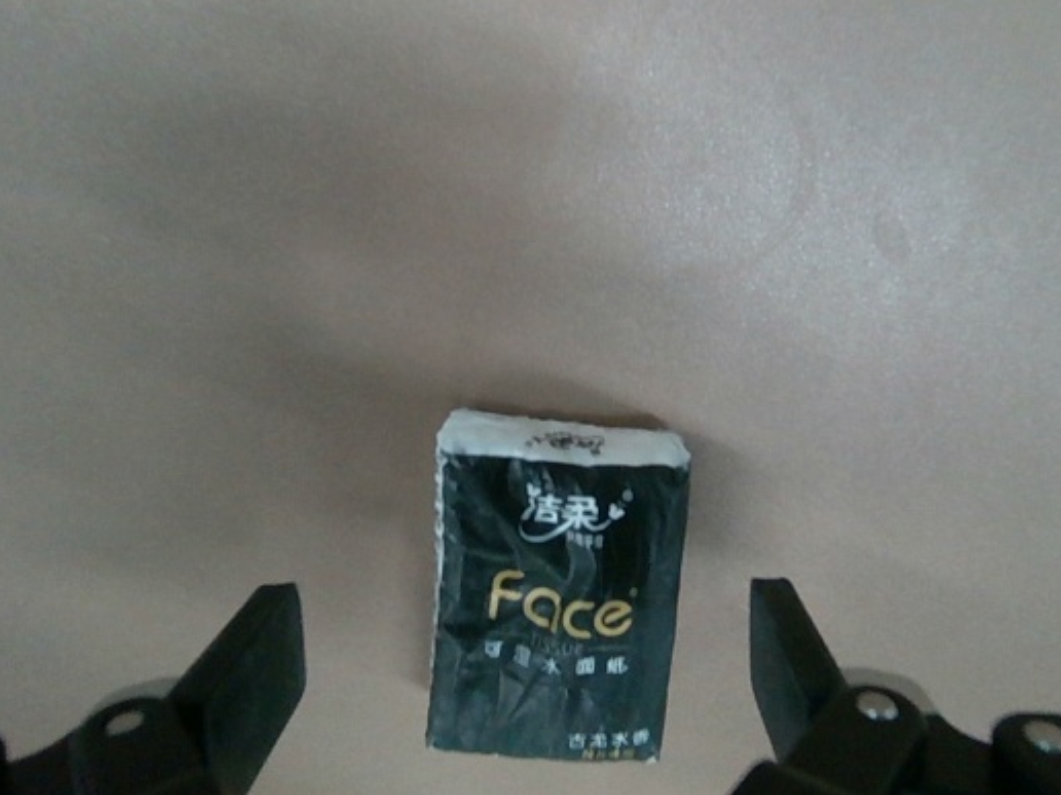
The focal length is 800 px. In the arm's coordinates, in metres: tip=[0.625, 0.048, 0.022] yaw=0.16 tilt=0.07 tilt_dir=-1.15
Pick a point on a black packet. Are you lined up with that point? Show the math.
Black packet: pixel (556, 611)
Going straight down, the gripper lands at: (526, 598)
Gap right in the image ≈ 0.006 m
Gap up in the image ≈ 0.000 m
Image right, in the arm's axes = (cos(yaw), sin(yaw)) = (cos(0.16), sin(0.16)) = (0.987, 0.159)
Image up, in the arm's axes = (-sin(yaw), cos(yaw)) = (-0.159, 0.987)
Move = gap right × image right + gap up × image up = 0.006 × (0.987, 0.159) + 0.000 × (-0.159, 0.987) = (0.006, 0.001) m
New position = tip + move = (0.625, 0.048) + (0.006, 0.001) = (0.631, 0.049) m
Length of the move = √(0.006² + 0.001²) = 0.006 m
Lined up (within 0.02 m)? 0.006 < 0.02, so yes
